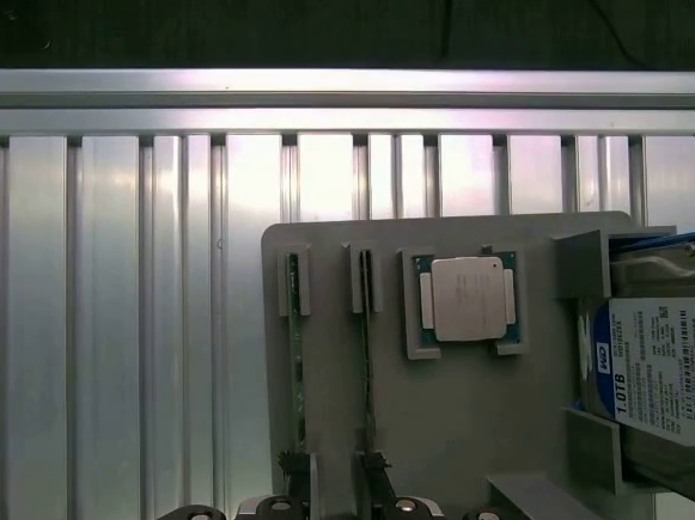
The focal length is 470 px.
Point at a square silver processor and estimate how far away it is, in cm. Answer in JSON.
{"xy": [468, 283], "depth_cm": 24.1}
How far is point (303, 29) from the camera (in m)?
1.137
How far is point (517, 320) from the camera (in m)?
0.244
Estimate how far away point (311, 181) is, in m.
0.261
